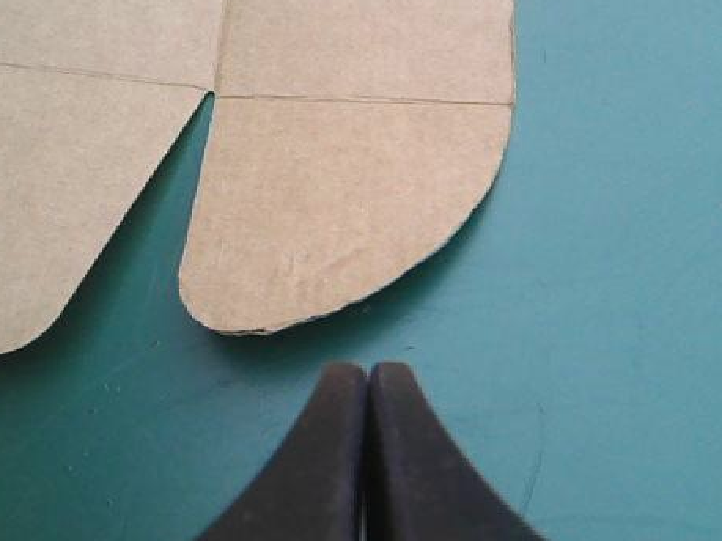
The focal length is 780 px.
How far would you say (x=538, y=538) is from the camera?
7.7cm

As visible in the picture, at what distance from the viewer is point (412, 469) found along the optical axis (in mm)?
89

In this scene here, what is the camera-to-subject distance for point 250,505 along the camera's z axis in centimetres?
8.1

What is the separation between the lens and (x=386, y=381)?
11.1cm

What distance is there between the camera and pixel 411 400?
0.106m

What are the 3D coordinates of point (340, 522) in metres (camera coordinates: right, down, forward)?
(-0.002, 0.025, 0.078)

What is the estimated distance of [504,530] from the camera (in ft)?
0.254

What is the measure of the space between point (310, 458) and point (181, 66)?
0.543 ft

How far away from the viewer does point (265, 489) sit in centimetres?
8.4

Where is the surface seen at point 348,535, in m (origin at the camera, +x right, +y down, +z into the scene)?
(-0.001, 0.026, 0.078)

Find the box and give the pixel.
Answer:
[345, 211]

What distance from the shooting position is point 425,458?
91 millimetres
